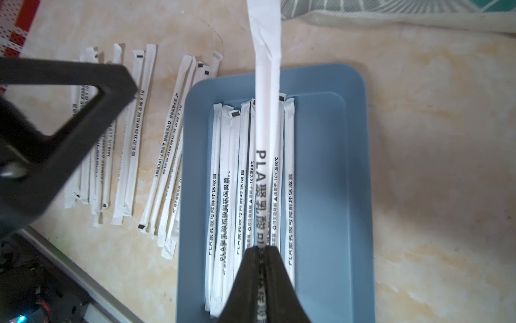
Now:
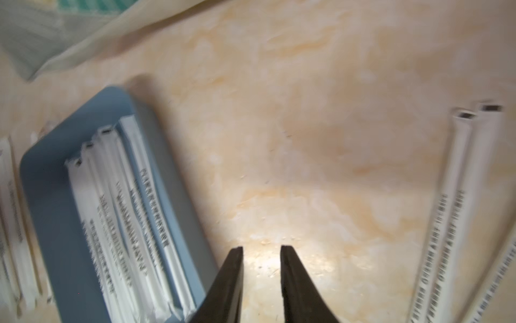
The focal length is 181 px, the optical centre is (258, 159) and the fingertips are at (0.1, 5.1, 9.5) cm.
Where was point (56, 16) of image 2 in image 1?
out of view
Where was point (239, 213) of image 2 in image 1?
[404, 262]
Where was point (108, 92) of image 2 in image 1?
[335, 68]
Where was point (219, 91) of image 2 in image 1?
[437, 124]
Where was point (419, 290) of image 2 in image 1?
out of view
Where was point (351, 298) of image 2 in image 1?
out of view
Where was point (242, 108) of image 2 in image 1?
[459, 158]
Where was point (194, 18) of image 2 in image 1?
[441, 33]
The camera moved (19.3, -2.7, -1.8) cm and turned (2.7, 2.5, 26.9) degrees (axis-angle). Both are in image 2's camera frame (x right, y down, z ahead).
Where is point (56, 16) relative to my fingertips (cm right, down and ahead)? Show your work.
Same point in image 1: out of view, so can't triangulate
Estimated depth ≈ 13.9 cm
Right of the camera ≈ -15.7 cm
Down from the camera ≈ -10.3 cm
Offset = (right, down, depth) - fingertips = (-15.7, -10.3, 13.9) - (0.1, 5.1, 9.5) = (-15.8, -15.4, 4.4) cm
Between the fingers? no
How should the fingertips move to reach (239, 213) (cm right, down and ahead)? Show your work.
Same point in image 1: (404, 262)
Lens distortion: small
Corrected for the turn = (404, 262) rotated by (-2.7, -2.5, -26.9) degrees = (426, 194)
Parallax in x = 426 - 239 = 187 px
Pixels from centre = 426 - 258 = 168 px
Depth = (focal length · move right - pixels from centre · move ahead) / parallax = (181 · 19.3 - 168 · (-1.8)) / 187 = (3493.3 - (-302.4)) / 187 = 3795.7 / 187 = 20.3 cm
Right of the camera ≈ -2.2 cm
Down from the camera ≈ 5.7 cm
Offset = (right, down, depth) - fingertips = (-2.2, 5.7, 20.3) - (0.1, 5.1, 9.5) = (-2.3, 0.6, 10.8) cm
Between the fingers? no
